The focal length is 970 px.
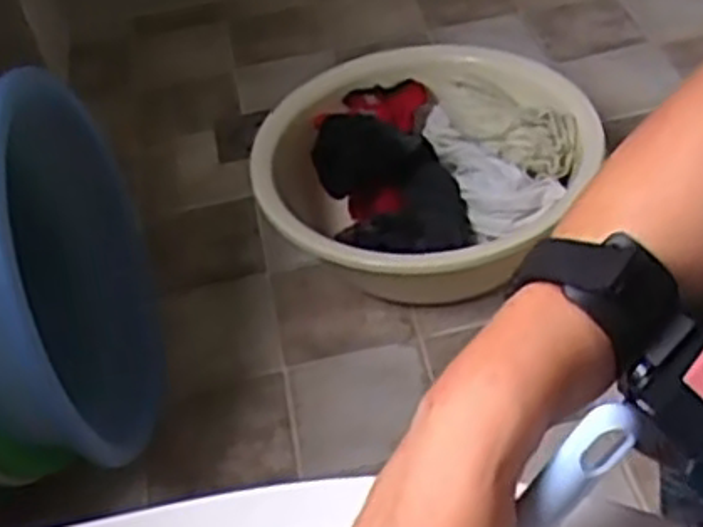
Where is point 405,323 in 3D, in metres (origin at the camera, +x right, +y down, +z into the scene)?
(0.058, 0.065, 1.048)

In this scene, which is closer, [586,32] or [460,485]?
[460,485]

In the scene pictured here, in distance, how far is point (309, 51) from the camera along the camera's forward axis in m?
1.49

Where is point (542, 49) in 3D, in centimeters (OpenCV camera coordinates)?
(28.0, -31.3, 140.4)

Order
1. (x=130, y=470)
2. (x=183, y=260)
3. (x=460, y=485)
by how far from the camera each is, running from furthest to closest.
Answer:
(x=183, y=260) → (x=130, y=470) → (x=460, y=485)

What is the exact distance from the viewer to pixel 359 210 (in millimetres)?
1069

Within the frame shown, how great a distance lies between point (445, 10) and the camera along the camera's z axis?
1505mm

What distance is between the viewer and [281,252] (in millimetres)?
1148

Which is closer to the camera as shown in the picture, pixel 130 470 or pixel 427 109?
pixel 130 470

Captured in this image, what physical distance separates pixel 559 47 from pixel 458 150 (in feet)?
1.14

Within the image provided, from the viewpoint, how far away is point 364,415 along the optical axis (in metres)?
0.96

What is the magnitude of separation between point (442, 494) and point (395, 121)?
0.82 m

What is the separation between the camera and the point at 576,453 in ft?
1.14

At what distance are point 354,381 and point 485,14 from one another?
0.73 m

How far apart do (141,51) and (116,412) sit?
0.74m

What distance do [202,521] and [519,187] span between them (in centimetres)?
68.6

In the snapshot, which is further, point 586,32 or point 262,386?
point 586,32

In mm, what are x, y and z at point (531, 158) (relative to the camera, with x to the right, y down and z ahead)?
(202, -118, 1080)

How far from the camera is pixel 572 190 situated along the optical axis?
3.446 ft

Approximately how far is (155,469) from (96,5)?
79.5cm

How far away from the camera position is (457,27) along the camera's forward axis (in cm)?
145.8

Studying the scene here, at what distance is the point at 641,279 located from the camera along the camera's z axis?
35.8 centimetres

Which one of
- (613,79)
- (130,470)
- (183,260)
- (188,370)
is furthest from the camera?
(613,79)
